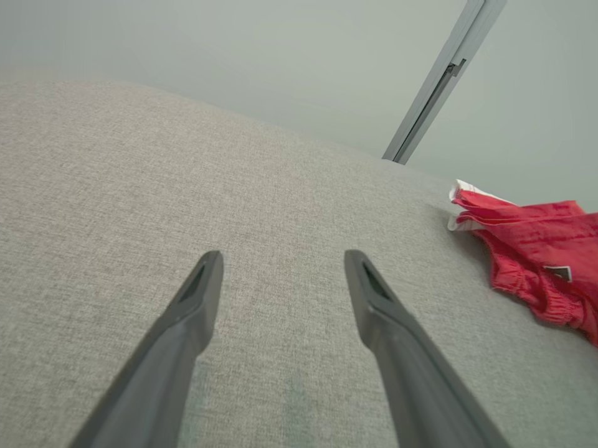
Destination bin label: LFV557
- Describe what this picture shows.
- Two dark gripper fingers reach over a plain grey textured surface, with a crumpled red cloth-like item at the right and a pale wall with a metallic strip behind.
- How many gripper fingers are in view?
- There are two gripper fingers in view.
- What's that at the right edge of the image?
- It's a crumpled red item that looks like fabric, with some white at one end.
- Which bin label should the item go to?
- Bin LFV557
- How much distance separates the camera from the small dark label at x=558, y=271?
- The small dark label at x=558, y=271 sits about 0.241 m away.
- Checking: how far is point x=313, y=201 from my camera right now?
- I'd say 0.265 m.
